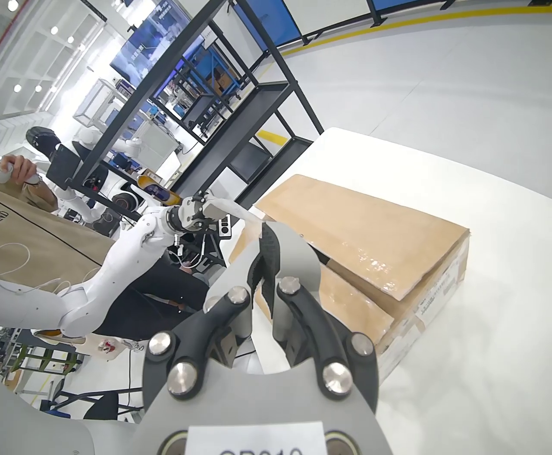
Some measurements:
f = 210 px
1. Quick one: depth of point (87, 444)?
33.1cm
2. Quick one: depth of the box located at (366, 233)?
26.1cm
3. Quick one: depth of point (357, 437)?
4.7cm
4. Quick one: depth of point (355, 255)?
25.0cm
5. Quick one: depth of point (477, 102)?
97.0cm
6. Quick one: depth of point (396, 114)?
126.0cm
